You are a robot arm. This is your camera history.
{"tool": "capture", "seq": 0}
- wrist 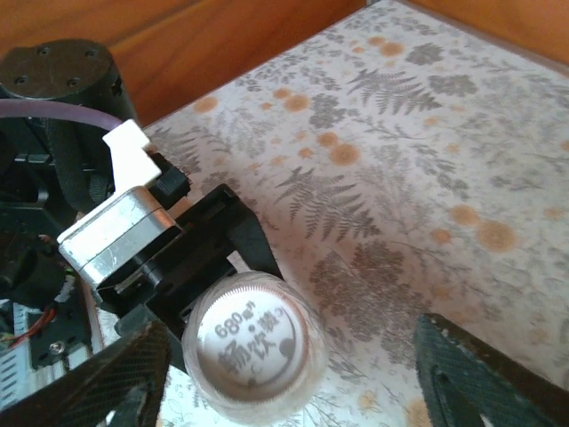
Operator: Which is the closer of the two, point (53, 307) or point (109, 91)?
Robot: point (109, 91)
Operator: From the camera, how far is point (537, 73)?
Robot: 49.3 cm
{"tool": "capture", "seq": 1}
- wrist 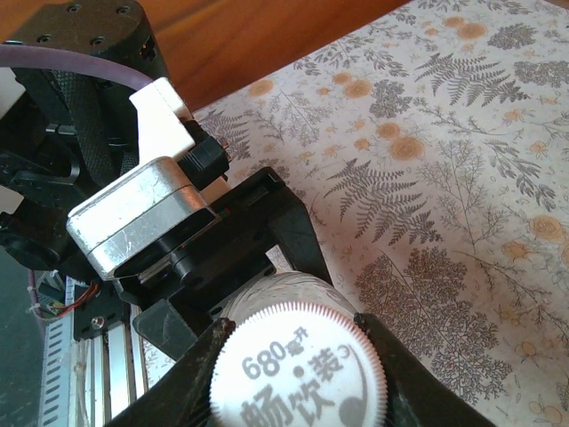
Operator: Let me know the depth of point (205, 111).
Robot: 61.5 cm
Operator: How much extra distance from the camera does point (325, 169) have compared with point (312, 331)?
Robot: 38.1 cm
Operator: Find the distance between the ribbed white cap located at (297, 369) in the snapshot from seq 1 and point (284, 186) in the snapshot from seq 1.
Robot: 11.8 cm
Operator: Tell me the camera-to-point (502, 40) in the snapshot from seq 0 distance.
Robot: 55.9 cm
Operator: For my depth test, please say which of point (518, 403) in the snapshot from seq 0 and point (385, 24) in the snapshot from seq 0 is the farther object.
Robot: point (385, 24) in the snapshot from seq 0
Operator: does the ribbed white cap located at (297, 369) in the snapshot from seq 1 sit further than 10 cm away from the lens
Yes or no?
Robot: no
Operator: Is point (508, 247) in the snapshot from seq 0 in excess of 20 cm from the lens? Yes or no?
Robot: yes
